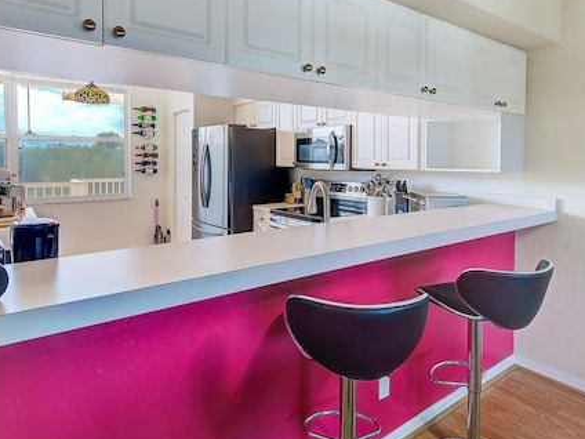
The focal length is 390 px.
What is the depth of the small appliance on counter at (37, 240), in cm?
129.3
